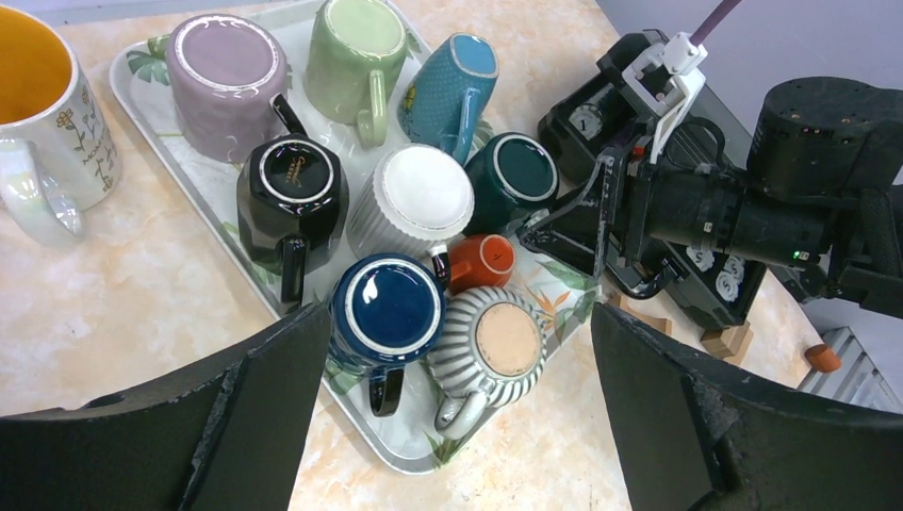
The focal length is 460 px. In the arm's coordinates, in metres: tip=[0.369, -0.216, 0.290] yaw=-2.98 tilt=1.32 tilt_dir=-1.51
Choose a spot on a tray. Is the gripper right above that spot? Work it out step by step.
Tray: at (415, 451)
Spot straight below the gripper: (336, 405)
Gap right in the picture ≈ 0.072 m
Gap up in the picture ≈ -0.032 m
Picture right, in the arm's axes = (cos(yaw), sin(yaw)) = (cos(-2.98), sin(-2.98)) = (-0.987, -0.161)
Picture up, in the arm's axes = (-sin(yaw), cos(yaw)) = (0.161, -0.987)
Move = gap right · picture right + gap up · picture up = 0.072 · (-0.987, -0.161) + (-0.032) · (0.161, -0.987) = (-0.076, 0.020) m
Target = tip + move = (0.369, -0.216) + (-0.076, 0.020) = (0.293, -0.196) m
Distance to move = √((-0.076)² + 0.020²) = 0.079 m
Lined up (within 0.02 m)? 0.079 ≥ 0.02, so no
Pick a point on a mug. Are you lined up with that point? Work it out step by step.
Mug: at (61, 167)
Spot straight below the gripper: (336, 405)
Gap right in the picture ≈ -0.200 m
Gap up in the picture ≈ 0.128 m
Picture right, in the arm's axes = (cos(yaw), sin(yaw)) = (cos(-2.98), sin(-2.98)) = (-0.987, -0.161)
Picture up, in the arm's axes = (-sin(yaw), cos(yaw)) = (0.161, -0.987)
Move = gap right · picture right + gap up · picture up = -0.200 · (-0.987, -0.161) + 0.128 · (0.161, -0.987) = (0.218, -0.094) m
Target = tip + move = (0.369, -0.216) + (0.218, -0.094) = (0.587, -0.310) m
Distance to move = √(0.218² + (-0.094)²) = 0.237 m
Lined up (within 0.02 m)? 0.237 ≥ 0.02, so no
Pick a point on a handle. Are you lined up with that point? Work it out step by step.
Handle: at (456, 417)
Spot straight below the gripper: (336, 405)
Gap right in the picture ≈ 0.087 m
Gap up in the picture ≈ -0.009 m
Picture right, in the arm's axes = (cos(yaw), sin(yaw)) = (cos(-2.98), sin(-2.98)) = (-0.987, -0.161)
Picture up, in the arm's axes = (-sin(yaw), cos(yaw)) = (0.161, -0.987)
Move = gap right · picture right + gap up · picture up = 0.087 · (-0.987, -0.161) + (-0.009) · (0.161, -0.987) = (-0.087, -0.005) m
Target = tip + move = (0.369, -0.216) + (-0.087, -0.005) = (0.282, -0.221) m
Distance to move = √((-0.087)² + (-0.005)²) = 0.087 m
Lined up (within 0.02 m)? 0.087 ≥ 0.02, so no
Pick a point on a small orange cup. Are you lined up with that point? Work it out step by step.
Small orange cup: at (480, 256)
Spot straight below the gripper: (336, 405)
Gap right in the picture ≈ 0.104 m
Gap up in the picture ≈ 0.127 m
Picture right, in the arm's axes = (cos(yaw), sin(yaw)) = (cos(-2.98), sin(-2.98)) = (-0.987, -0.161)
Picture up, in the arm's axes = (-sin(yaw), cos(yaw)) = (0.161, -0.987)
Move = gap right · picture right + gap up · picture up = 0.104 · (-0.987, -0.161) + 0.127 · (0.161, -0.987) = (-0.082, -0.142) m
Target = tip + move = (0.369, -0.216) + (-0.082, -0.142) = (0.287, -0.358) m
Distance to move = √((-0.082)² + (-0.142)²) = 0.164 m
Lined up (within 0.02 m)? 0.164 ≥ 0.02, so no
